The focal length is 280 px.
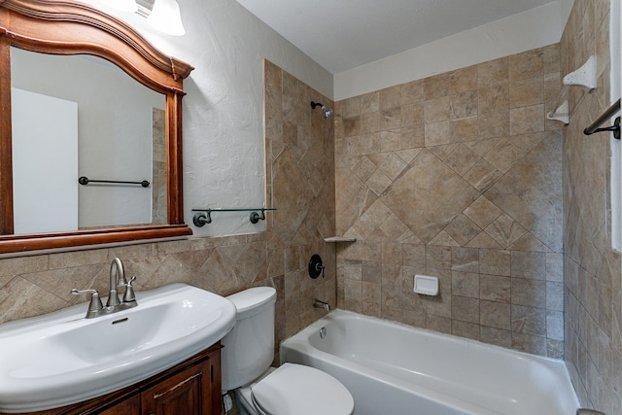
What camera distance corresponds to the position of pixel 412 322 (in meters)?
2.20

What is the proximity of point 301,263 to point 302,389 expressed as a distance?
0.86 meters

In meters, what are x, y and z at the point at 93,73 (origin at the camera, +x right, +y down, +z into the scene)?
(-0.87, -0.53, 1.11)

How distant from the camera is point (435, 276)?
2090 mm

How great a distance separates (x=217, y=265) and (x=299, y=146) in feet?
3.54

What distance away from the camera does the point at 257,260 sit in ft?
5.70

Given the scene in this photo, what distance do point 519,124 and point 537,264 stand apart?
90cm

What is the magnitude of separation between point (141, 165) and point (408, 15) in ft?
6.00

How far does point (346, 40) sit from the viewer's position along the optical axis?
2062 millimetres

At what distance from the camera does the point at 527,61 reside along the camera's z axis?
1784mm

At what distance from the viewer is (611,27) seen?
2.97ft

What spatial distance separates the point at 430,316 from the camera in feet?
6.99

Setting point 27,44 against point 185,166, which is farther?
point 185,166

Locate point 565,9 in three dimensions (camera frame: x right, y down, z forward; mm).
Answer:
(1436, -1120, 1580)

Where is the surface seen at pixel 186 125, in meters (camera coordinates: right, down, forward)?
(-0.63, -0.41, 1.40)

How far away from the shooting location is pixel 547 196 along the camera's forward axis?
174 centimetres

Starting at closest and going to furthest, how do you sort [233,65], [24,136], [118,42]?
[24,136] < [118,42] < [233,65]

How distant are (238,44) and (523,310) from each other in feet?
8.02

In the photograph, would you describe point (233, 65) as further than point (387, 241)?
No

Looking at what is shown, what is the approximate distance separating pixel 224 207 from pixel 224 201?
3 cm

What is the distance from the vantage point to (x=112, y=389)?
67 centimetres

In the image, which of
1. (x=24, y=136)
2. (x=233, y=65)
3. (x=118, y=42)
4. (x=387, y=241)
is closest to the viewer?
(x=24, y=136)

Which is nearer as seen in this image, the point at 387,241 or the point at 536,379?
the point at 536,379
